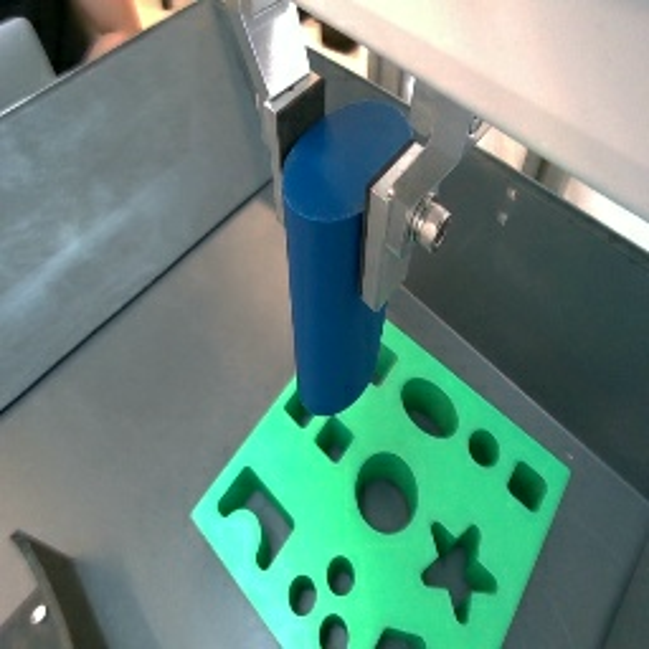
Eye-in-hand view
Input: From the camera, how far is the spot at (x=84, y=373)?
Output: approximately 47.1 centimeters
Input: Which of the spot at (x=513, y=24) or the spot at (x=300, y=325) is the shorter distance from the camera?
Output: the spot at (x=513, y=24)
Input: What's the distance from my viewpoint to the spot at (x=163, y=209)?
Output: approximately 52.6 centimeters
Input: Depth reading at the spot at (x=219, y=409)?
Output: approximately 43.8 centimeters
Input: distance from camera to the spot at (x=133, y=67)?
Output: approximately 49.5 centimeters
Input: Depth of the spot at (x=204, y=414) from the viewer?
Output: approximately 43.7 centimeters
